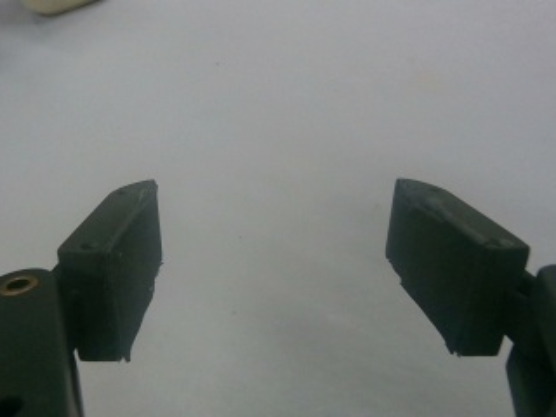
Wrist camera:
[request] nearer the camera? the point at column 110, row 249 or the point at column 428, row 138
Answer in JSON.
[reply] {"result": "point at column 110, row 249"}
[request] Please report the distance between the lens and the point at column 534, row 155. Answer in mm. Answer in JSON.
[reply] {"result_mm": 197}
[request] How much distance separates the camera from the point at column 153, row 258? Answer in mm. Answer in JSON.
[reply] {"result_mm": 93}
